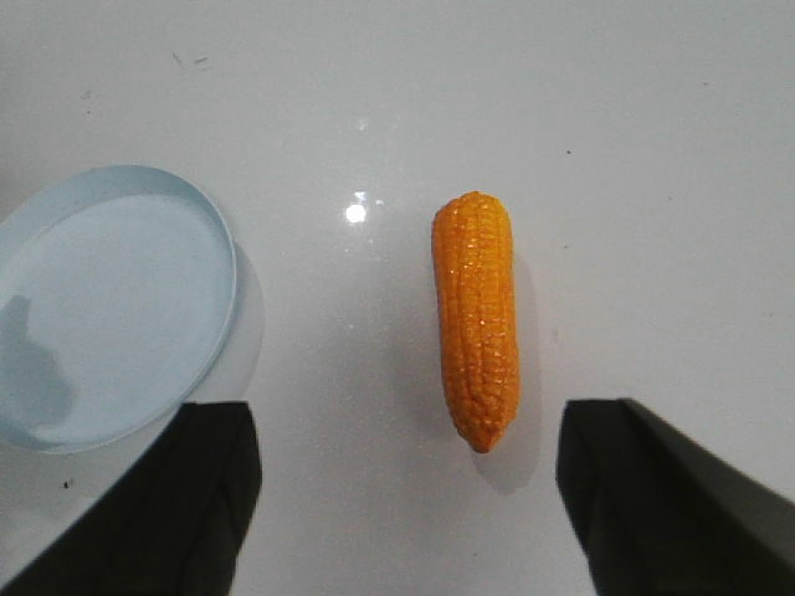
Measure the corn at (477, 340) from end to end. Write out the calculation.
Real span ~ 13.4 cm
Endpoints: (469, 193), (484, 452)
Apparent span = sqrt((484 - 469)**2 + (452 - 193)**2) = 259 px
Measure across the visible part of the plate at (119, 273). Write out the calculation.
Real span ~ 18.0 cm
Endpoints: (118, 167), (118, 437)
Apparent span = 437 - 167 = 270 px
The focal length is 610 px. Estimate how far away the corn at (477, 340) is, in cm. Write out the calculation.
Distance from the camera = focal length * real span / apparent span = 610 * 13.4 / 259 = 31.6 cm
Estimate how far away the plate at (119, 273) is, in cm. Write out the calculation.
Distance from the camera = focal length * real span / apparent span = 610 * 18.0 / 270 = 40.7 cm
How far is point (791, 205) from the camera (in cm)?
34.2
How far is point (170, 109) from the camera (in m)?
0.450
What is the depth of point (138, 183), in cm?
41.6
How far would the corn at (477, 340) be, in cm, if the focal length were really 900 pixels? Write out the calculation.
Distance from the camera = focal length * real span / apparent span = 900 * 13.4 / 259 = 46.6 cm
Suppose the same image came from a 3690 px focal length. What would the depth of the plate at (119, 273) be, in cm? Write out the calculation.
Distance from the camera = focal length * real span / apparent span = 3690 * 18.0 / 270 = 246.0 cm
